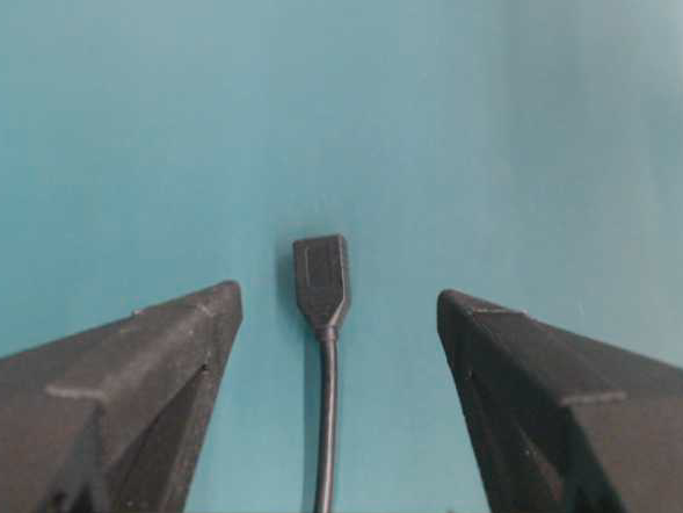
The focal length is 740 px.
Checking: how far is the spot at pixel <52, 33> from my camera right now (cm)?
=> 28.2 centimetres or so.
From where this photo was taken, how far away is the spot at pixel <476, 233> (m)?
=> Depth: 0.269 metres.
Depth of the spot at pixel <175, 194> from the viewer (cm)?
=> 26.8 centimetres from the camera.
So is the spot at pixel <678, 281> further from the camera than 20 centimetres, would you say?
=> yes
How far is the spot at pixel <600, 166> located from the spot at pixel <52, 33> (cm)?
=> Best guess: 21.5 centimetres.
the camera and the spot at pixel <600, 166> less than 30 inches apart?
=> yes
